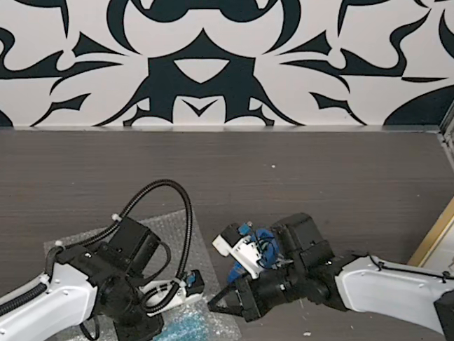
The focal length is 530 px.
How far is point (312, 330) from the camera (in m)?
0.926
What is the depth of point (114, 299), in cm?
65.7
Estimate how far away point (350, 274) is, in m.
0.665
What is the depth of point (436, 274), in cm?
57.8
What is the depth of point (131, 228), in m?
0.714
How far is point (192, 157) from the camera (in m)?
1.239
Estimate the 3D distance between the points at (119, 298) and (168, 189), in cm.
17.2
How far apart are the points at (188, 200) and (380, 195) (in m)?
0.541
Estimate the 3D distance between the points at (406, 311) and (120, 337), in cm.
39.1
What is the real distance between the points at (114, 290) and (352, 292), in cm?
29.7
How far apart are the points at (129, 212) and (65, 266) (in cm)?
14.0
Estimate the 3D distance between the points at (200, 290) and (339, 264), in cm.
20.4
